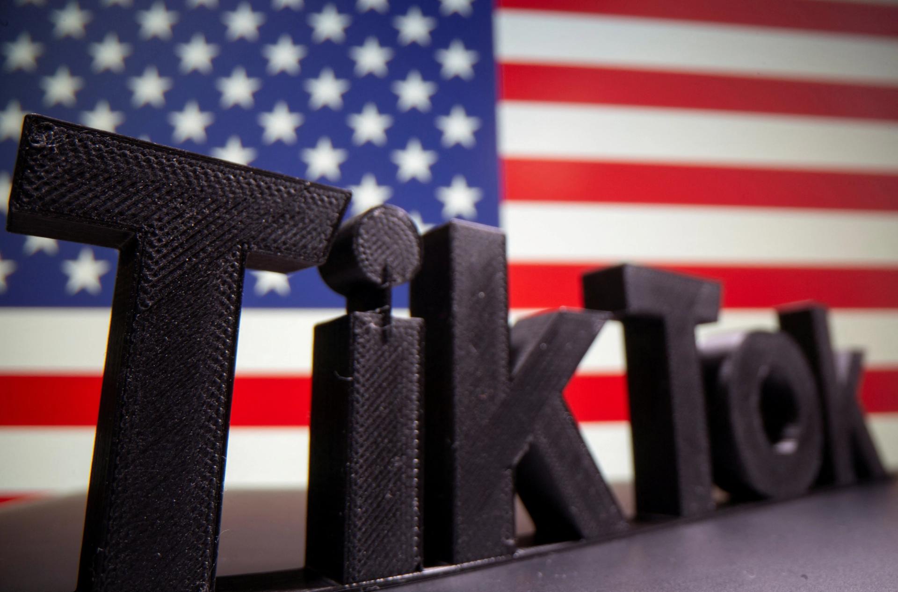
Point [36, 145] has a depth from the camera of 2.8 in.
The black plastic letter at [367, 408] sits 3.4 in from the camera.
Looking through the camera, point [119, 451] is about 2.9 in away.
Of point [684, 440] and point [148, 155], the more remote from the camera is point [684, 440].
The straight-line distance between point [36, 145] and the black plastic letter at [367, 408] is 1.8 in.
